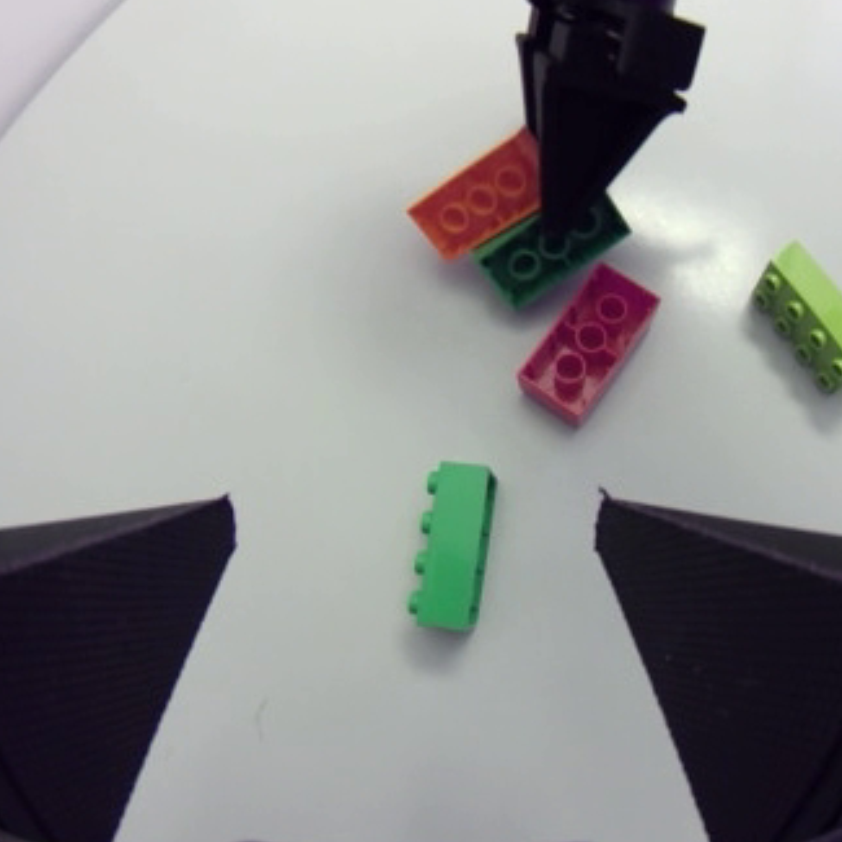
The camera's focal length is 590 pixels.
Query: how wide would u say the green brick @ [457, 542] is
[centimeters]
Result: about 2.4 centimeters
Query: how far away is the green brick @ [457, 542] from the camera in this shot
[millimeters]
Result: about 210 millimeters
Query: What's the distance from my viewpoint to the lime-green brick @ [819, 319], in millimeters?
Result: about 201 millimeters
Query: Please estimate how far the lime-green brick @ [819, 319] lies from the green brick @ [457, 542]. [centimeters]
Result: about 17.4 centimeters
